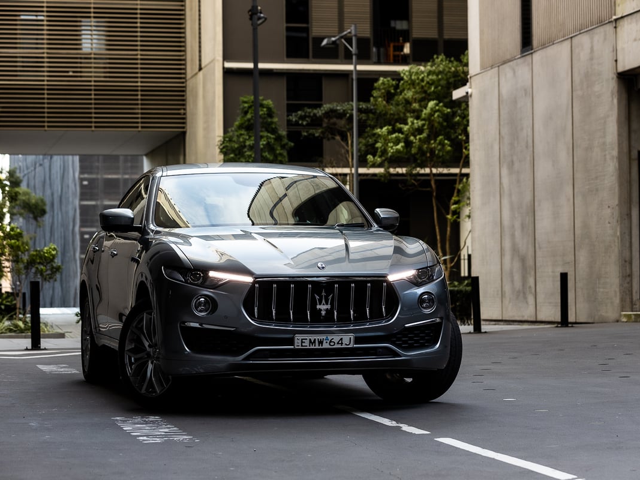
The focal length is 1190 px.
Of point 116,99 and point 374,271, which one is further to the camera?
point 116,99

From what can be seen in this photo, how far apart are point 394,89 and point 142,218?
114 ft

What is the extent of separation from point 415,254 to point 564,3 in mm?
15869

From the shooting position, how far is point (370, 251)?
8.02 meters

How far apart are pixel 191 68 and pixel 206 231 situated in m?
36.5

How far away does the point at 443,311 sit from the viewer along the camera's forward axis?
7999 mm

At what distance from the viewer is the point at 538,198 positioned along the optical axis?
23700 millimetres

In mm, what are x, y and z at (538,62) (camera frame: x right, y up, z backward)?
(4356, 3527, -23669)

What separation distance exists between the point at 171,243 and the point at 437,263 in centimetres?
182

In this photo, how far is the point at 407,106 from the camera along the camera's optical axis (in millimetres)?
41498

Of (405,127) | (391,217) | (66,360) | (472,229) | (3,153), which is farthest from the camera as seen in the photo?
(3,153)

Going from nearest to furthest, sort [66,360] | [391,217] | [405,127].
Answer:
[391,217], [66,360], [405,127]

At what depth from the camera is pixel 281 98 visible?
4416 centimetres

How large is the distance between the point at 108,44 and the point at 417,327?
1460 inches

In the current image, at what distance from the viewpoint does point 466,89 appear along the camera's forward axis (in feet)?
91.0

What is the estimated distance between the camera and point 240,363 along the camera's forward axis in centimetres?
751

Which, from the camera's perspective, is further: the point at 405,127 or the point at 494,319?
the point at 405,127

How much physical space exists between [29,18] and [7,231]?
16923mm

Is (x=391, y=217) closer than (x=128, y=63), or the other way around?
(x=391, y=217)

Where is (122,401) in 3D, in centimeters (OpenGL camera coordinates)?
(-148, -120, -887)

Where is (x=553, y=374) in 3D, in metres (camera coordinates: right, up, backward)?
(2.09, -1.20, -10.63)

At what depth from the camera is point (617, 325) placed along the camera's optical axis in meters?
19.1

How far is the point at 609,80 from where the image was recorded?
21.0m
